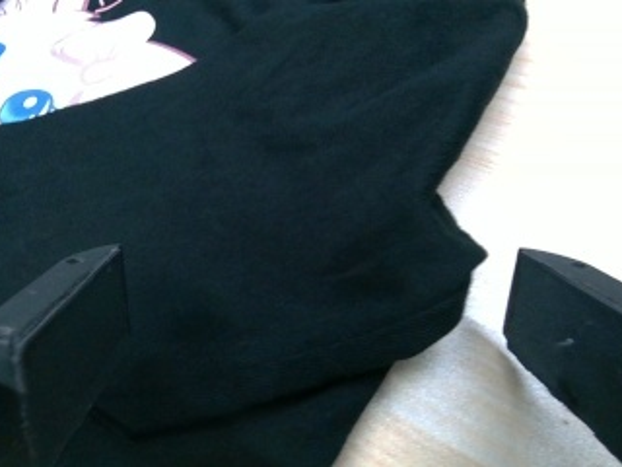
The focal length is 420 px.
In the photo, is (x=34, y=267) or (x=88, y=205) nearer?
(x=34, y=267)

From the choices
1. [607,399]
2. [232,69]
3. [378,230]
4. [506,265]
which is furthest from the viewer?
[232,69]

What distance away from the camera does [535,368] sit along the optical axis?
83 mm

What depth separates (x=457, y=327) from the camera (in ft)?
0.366

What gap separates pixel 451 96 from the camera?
122mm

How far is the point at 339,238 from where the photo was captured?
9.9 cm

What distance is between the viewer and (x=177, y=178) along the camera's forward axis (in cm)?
13.2

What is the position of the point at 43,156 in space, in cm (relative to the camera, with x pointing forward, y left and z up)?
(13.8, 9.2, 2.7)

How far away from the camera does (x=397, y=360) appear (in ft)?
0.295

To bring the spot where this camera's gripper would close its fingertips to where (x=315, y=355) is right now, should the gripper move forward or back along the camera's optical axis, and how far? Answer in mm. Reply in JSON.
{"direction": "back", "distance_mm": 25}

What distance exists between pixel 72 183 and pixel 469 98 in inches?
4.89

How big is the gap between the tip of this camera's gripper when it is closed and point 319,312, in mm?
22

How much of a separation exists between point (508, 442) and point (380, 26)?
138 millimetres

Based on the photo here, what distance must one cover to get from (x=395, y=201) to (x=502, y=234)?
1.71 inches

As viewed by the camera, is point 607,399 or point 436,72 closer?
point 607,399

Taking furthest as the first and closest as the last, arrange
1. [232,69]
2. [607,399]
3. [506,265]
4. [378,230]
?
[232,69] > [506,265] > [378,230] > [607,399]

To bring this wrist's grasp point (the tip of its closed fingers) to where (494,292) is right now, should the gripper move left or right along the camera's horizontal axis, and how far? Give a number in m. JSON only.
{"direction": "right", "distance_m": 0.049}

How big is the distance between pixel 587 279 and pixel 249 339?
0.072 metres

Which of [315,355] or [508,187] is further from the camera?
[508,187]

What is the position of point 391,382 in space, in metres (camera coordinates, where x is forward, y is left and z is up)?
(0.095, -0.018, -0.033)

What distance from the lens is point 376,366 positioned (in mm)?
87

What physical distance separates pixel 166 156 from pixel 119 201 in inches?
0.84

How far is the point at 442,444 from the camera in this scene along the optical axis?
98 millimetres

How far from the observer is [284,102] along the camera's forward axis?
5.68 inches

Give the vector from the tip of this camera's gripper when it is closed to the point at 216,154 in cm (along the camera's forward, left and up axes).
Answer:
(2.3, 3.0, 3.2)

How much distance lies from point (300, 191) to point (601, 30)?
14.4 cm

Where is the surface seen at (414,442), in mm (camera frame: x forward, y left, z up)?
(99, -24, -48)
